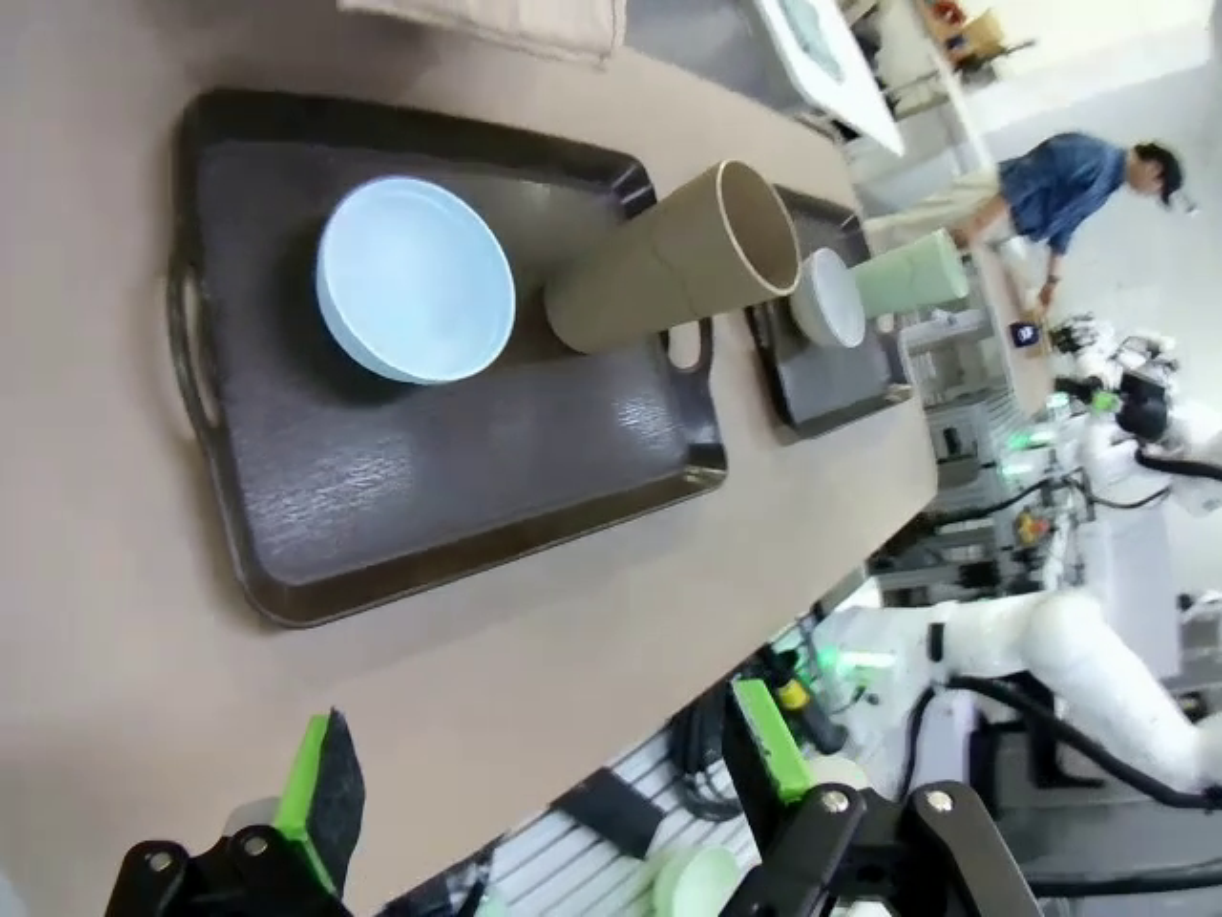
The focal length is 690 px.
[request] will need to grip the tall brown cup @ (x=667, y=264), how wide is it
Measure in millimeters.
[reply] about 72 millimeters
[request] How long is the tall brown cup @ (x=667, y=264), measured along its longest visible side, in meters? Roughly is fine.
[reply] about 0.17 meters
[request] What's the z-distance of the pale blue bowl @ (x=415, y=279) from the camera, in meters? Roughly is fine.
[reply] about 0.36 meters
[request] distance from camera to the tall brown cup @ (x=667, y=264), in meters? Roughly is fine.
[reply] about 0.38 meters
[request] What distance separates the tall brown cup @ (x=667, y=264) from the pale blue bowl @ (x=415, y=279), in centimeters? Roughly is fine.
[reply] about 14 centimeters
